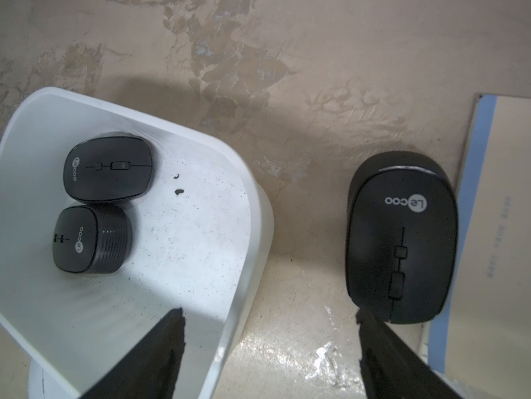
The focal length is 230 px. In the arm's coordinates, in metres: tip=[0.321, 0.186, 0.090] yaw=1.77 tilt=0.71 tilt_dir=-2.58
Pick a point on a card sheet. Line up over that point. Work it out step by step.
Card sheet: pixel (527, 222)
Where the gripper would land: (301, 290)
Offset right in the image ≈ 0.133 m
Offset up in the image ≈ 0.044 m
Image right, in the arm's axes = (cos(yaw), sin(yaw)) = (cos(1.77), sin(1.77)) = (-0.198, 0.980)
Image up, in the arm's axes = (-sin(yaw), cos(yaw)) = (-0.980, -0.198)
Move = offset right × image right + offset up × image up = 0.133 × (-0.198, 0.980) + 0.044 × (-0.980, -0.198) = (-0.069, 0.122) m
Target = tip + move = (0.321, 0.186) + (-0.069, 0.122) = (0.252, 0.308) m
Distance to move = √((-0.069)² + 0.122²) = 0.140 m
Lined up already (within 0.02 m)? 0.140 ≥ 0.02, so no
